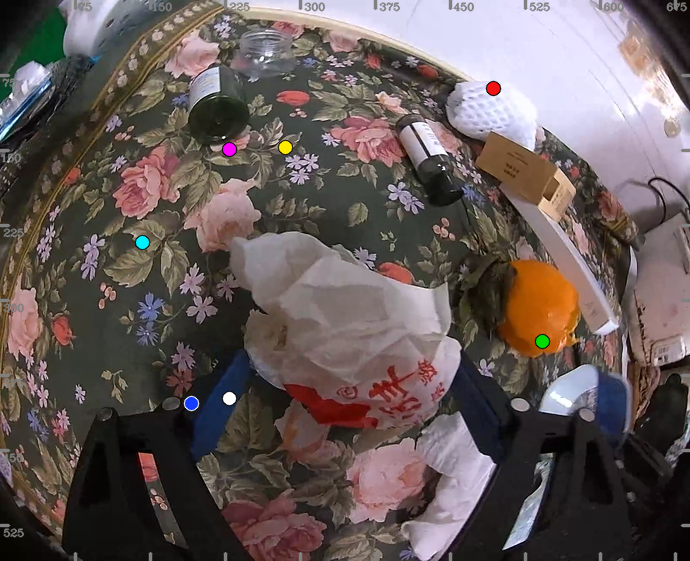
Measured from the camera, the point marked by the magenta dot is 15.1 cm away.
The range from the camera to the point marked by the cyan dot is 11.8 cm.
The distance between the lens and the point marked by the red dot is 16.4 cm.
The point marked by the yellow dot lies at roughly 16.3 cm from the camera.
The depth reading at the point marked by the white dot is 8.5 cm.
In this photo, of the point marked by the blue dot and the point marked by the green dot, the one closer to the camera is the point marked by the blue dot.
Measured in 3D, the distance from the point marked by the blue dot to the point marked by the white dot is 1.9 cm.
